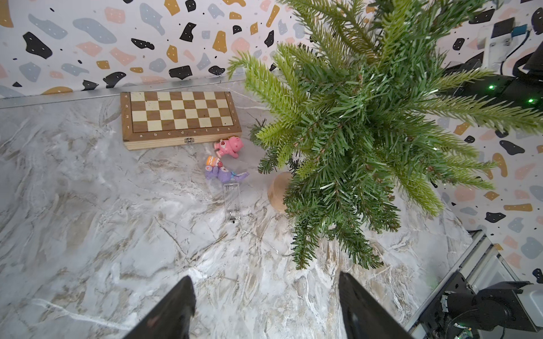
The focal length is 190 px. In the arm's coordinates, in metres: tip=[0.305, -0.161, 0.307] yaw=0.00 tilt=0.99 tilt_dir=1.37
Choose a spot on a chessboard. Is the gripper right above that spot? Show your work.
Chessboard: at (179, 117)
Where the gripper would land: (221, 286)
Offset right in the image ~ -0.128 m
Offset up in the image ~ 0.306 m
Image right, in the arm's axes = (cos(yaw), sin(yaw)) = (cos(0.00), sin(0.00)) = (1.000, 0.000)
Image up, in the arm's axes = (-sin(yaw), cos(yaw)) = (0.000, 1.000)
Move = offset right * image right + offset up * image up = -0.128 * (1.000, 0.000) + 0.306 * (0.000, 1.000) = (-0.128, 0.306) m
New position = tip + move = (0.305, -0.161) + (-0.128, 0.306) = (0.177, 0.145) m
Distance to move = sqrt((-0.128)**2 + 0.306**2) = 0.332 m
Lined up (within 0.02 m)? 0.332 >= 0.02, so no
